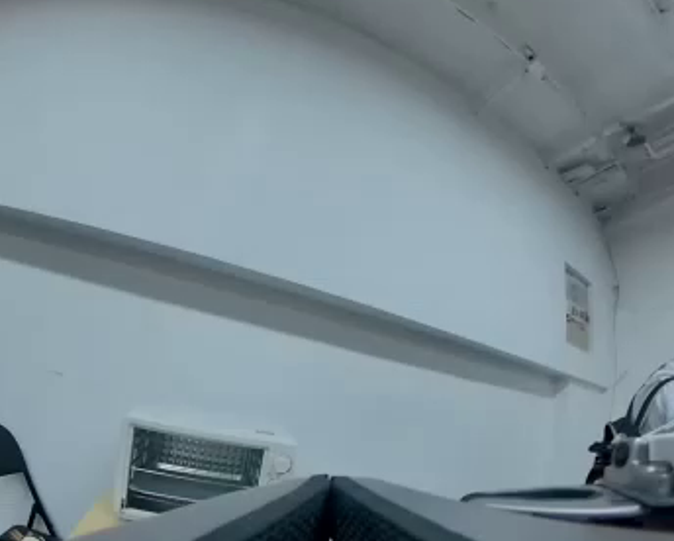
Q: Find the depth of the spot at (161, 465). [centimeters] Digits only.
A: 69.2
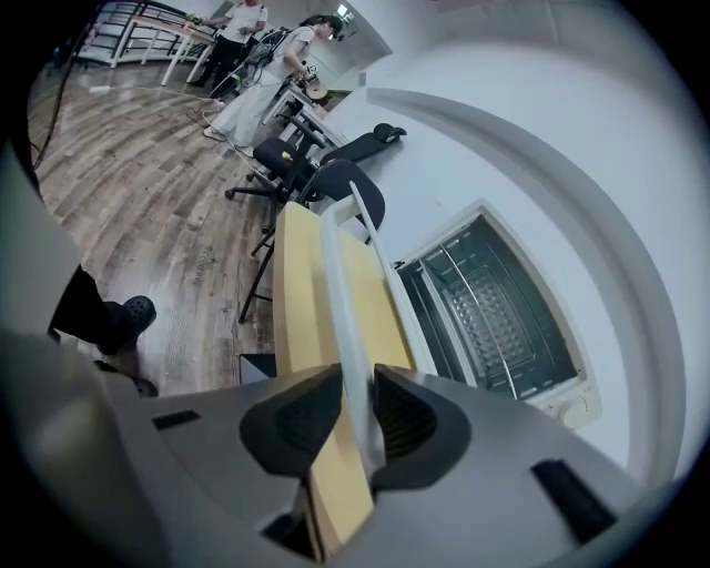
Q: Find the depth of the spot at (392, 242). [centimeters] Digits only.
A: 86.9
